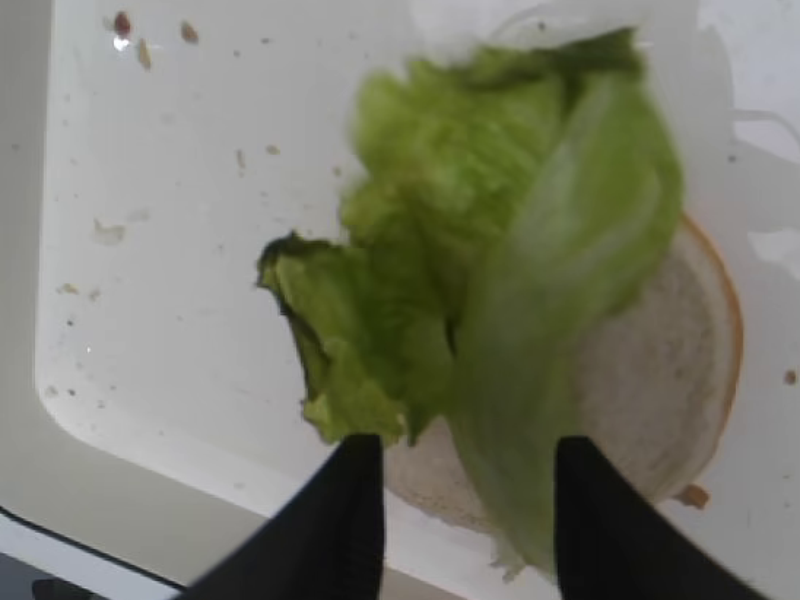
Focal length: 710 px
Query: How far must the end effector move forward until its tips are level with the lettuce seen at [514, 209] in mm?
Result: 25 millimeters
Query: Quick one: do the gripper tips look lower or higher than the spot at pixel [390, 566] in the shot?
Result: Higher
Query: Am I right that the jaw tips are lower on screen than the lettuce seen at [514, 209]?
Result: Yes
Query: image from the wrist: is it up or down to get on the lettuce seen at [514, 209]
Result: Up
